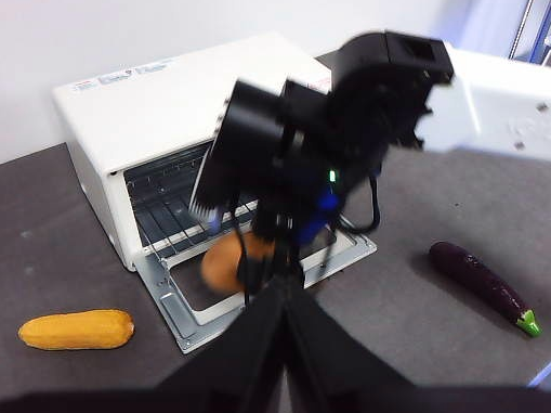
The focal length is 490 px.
the dark purple oblong vegetable at <451, 259> width, estimated:
0.037m.
